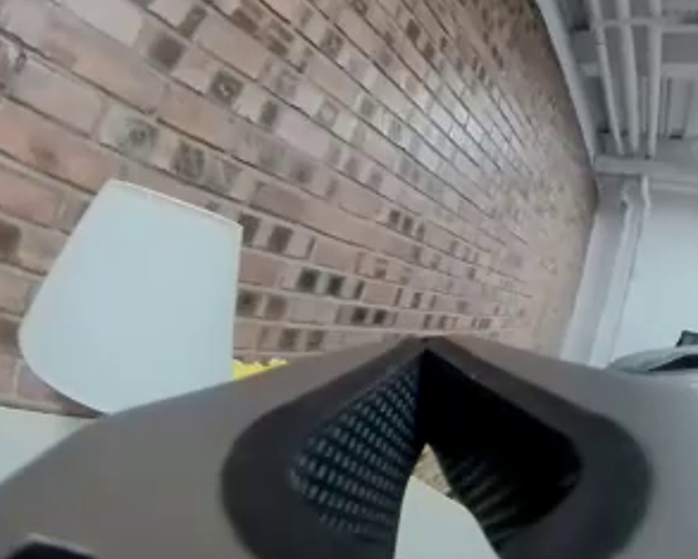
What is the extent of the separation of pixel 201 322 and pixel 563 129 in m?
2.070

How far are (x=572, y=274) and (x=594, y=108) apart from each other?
4.890 ft

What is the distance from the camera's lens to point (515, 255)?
4.970 feet

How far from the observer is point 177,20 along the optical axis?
385 mm

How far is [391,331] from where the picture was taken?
977 mm

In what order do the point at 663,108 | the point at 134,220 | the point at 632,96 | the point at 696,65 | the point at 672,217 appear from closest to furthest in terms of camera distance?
the point at 134,220, the point at 696,65, the point at 632,96, the point at 663,108, the point at 672,217

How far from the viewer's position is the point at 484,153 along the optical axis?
106.1cm

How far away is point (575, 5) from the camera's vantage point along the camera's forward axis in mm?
1482

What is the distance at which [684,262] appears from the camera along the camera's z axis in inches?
97.10

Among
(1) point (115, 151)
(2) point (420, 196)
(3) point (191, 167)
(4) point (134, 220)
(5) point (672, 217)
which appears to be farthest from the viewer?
(5) point (672, 217)

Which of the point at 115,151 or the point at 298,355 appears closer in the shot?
the point at 115,151

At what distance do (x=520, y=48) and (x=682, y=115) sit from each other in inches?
94.26

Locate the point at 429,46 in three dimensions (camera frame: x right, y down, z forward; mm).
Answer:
(186, -557, 724)

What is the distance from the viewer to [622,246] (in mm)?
2749

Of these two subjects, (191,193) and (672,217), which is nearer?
(191,193)

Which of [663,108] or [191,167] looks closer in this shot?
[191,167]

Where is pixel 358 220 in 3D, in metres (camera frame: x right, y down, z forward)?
(0.019, -0.123, 0.756)

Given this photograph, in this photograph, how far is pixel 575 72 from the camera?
1.601 m

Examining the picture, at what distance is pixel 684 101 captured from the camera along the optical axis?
6.023ft

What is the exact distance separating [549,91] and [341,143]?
4.431 ft

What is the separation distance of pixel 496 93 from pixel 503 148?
218 millimetres

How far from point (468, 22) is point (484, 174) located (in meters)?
0.504

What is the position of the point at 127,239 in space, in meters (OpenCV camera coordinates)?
(-0.185, -0.024, 0.288)
